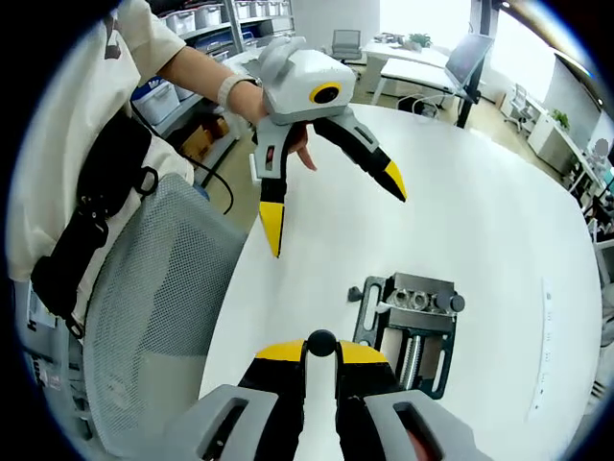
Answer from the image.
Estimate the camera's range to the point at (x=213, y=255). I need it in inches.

About 11.4 inches

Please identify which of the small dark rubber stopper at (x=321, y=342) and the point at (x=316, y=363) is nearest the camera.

The small dark rubber stopper at (x=321, y=342)

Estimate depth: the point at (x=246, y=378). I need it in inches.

About 2.4 inches

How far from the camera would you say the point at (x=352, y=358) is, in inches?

About 3.4 inches

